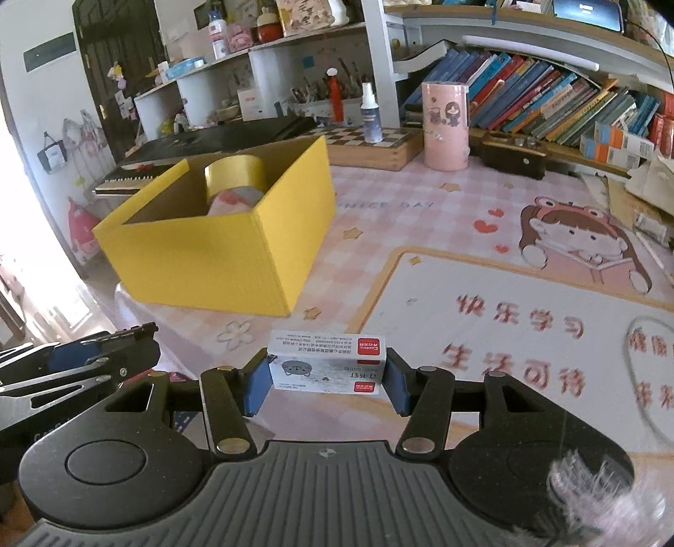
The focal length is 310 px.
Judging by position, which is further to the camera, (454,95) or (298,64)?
(298,64)

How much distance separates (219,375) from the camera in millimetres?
90

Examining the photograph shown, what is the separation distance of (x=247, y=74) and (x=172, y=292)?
1093 millimetres

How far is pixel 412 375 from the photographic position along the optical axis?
0.10m

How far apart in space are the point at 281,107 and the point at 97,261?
215.8 centimetres

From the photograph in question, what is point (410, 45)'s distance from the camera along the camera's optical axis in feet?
2.24

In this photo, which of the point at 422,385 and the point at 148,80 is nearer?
the point at 422,385

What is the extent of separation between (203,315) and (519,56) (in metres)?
0.76

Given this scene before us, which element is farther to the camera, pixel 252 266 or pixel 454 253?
pixel 454 253

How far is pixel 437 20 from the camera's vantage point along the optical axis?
1.649 feet

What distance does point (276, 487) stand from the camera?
46 mm

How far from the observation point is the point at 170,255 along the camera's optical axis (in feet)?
0.93

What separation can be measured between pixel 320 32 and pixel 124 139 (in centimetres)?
193.4

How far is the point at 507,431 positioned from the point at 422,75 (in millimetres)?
767

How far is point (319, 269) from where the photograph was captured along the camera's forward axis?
35.9cm

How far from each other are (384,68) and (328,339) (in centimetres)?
64.1

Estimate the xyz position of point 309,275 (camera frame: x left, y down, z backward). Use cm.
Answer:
(1.8, -0.5, -35.2)

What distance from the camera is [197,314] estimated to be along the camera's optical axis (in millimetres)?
331

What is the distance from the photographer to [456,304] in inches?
11.15

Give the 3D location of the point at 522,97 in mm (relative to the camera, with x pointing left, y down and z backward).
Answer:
(-423, -393, -495)

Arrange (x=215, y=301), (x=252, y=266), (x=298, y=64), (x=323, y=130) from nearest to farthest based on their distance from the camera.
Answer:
(x=252, y=266) → (x=215, y=301) → (x=323, y=130) → (x=298, y=64)

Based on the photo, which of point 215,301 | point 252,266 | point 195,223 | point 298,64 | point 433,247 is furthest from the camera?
point 298,64

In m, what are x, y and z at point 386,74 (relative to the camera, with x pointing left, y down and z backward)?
(-0.130, -0.435, -0.556)
